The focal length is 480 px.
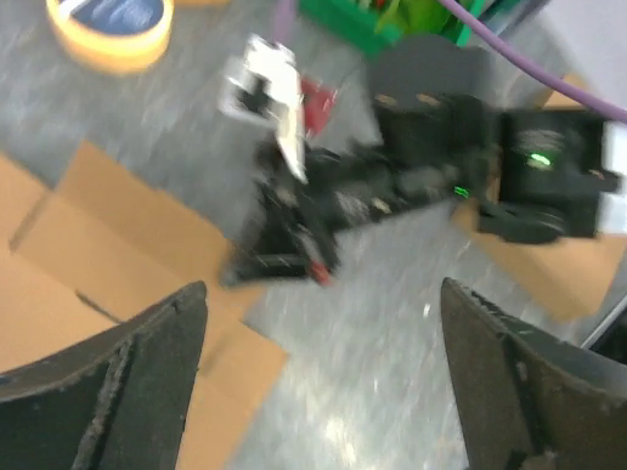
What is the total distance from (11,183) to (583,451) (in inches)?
17.89

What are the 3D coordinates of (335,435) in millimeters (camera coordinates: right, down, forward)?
(21, 186, 442)

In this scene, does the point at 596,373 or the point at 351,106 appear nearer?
the point at 596,373

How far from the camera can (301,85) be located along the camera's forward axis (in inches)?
20.95

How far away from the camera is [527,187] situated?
0.271m

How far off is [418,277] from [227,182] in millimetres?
227

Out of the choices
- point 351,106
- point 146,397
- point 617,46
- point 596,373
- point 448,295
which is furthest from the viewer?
point 617,46

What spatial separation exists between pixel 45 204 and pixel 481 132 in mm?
356

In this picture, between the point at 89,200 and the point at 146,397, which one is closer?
the point at 146,397

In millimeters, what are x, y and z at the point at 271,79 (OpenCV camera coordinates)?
(-24, -89, 273)

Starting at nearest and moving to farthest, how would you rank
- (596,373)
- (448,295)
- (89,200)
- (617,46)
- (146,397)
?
(596,373), (146,397), (448,295), (89,200), (617,46)

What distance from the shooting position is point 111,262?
1.364 ft

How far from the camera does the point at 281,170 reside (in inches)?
12.07

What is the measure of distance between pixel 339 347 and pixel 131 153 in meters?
0.270

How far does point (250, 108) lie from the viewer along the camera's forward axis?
0.280 m

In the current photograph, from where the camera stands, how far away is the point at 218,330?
431 mm

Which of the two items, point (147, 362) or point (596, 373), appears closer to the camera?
point (596, 373)

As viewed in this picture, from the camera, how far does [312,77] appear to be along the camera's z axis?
0.542 metres

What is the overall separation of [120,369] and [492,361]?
7.4 centimetres

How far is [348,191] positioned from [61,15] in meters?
0.311

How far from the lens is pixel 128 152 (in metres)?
0.447

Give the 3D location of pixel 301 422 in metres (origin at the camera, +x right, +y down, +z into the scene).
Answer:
(-0.010, 0.170, 0.435)

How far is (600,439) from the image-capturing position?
61mm
